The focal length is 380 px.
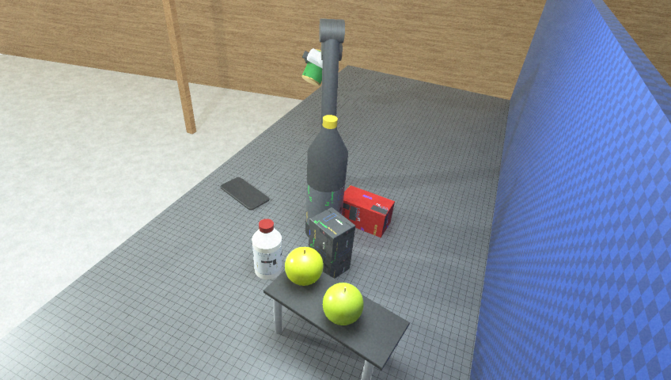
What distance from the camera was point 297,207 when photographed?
103.4 centimetres

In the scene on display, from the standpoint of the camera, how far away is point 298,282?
65.9cm

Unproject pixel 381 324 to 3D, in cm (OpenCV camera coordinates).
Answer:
(7.7, 22.2, 63.6)

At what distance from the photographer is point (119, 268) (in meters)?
0.829

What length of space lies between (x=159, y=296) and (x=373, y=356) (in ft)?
1.508

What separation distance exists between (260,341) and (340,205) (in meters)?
0.336

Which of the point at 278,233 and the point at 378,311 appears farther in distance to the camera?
the point at 278,233

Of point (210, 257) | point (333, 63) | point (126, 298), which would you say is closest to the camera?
point (126, 298)

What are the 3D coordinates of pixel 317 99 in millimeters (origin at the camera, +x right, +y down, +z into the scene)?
(-74, -375, 1593)

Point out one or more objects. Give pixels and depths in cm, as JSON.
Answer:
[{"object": "box", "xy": [332, 241], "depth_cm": 76.3}, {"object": "phone", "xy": [244, 193], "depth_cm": 105.1}, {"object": "bottle", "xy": [267, 250], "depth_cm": 78.0}]

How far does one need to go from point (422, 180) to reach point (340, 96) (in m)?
0.640

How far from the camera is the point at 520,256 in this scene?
23.52 inches

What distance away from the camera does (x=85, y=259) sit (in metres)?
2.011

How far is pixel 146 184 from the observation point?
254.6cm

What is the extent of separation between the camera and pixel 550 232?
47.8cm

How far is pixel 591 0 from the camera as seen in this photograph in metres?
0.667

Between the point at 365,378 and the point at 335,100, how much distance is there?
65.9 centimetres

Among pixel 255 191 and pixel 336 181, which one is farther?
pixel 255 191
